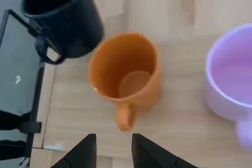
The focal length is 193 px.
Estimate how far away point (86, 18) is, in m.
0.25
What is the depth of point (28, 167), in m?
0.41
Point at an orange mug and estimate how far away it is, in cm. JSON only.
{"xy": [127, 70], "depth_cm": 30.4}
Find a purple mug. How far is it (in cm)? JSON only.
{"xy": [248, 70], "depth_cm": 24.3}
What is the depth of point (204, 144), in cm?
25.9
